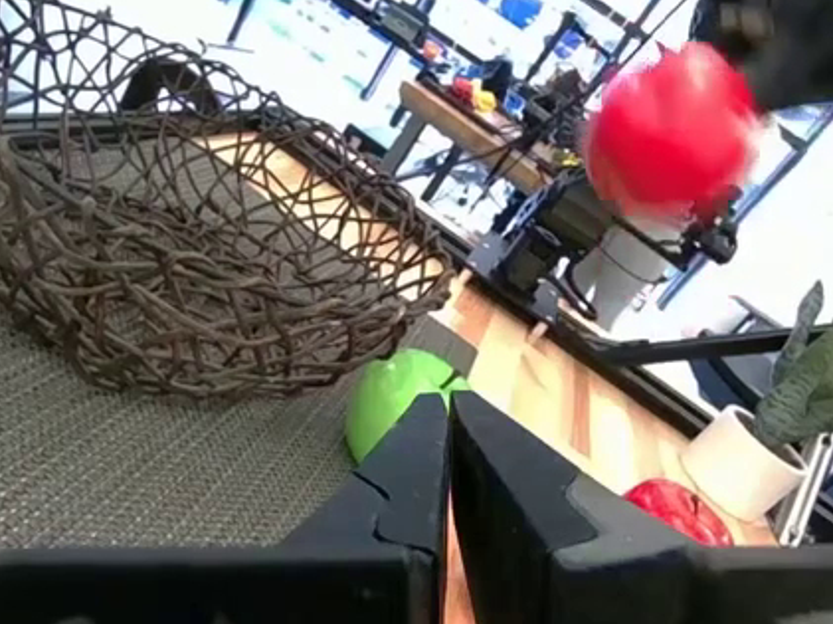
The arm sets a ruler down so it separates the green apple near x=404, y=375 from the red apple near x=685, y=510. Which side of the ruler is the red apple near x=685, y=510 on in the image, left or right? Right
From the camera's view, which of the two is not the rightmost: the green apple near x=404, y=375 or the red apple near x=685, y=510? The green apple
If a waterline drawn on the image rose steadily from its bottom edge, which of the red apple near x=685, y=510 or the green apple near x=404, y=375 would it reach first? The red apple
